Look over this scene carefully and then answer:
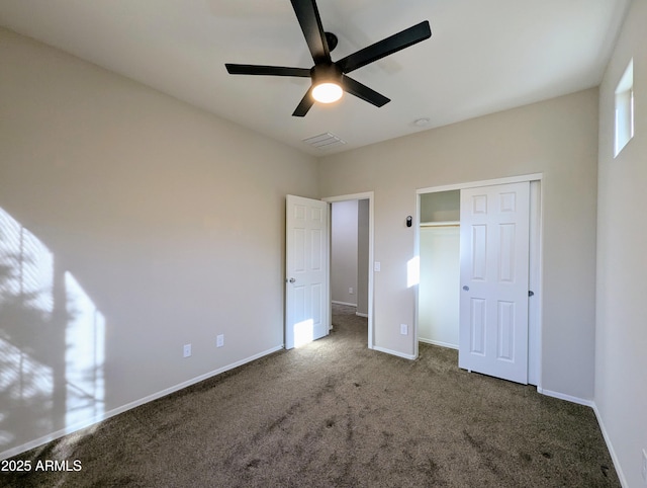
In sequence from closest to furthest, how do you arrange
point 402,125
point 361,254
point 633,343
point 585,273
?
point 633,343
point 585,273
point 402,125
point 361,254

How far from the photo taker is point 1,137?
1817mm

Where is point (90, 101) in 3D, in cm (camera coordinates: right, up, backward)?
(-181, 111, -217)

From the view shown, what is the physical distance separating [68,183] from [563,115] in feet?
13.7

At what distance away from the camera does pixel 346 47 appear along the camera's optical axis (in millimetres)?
1994

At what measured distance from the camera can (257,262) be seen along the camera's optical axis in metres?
3.47

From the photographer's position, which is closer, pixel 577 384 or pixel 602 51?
pixel 602 51

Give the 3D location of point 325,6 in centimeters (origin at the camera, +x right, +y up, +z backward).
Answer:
(1, 140, -165)

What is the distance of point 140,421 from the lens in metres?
2.22

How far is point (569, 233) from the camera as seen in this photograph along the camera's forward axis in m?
2.52

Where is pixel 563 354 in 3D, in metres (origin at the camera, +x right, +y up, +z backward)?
(2.18, -1.01, -2.54)

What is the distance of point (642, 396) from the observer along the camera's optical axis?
139 centimetres

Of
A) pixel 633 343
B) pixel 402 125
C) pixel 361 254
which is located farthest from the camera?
pixel 361 254

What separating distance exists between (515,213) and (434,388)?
1.93 meters

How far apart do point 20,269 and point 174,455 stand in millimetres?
1617

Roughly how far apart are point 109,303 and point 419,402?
2771 millimetres

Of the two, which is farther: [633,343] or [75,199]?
[75,199]

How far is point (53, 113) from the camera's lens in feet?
6.59

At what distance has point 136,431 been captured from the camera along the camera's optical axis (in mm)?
2104

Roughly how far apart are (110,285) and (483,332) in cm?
360

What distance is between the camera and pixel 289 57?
2113 millimetres

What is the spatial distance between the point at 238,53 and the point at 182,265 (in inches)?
75.3

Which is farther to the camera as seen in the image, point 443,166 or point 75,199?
point 443,166
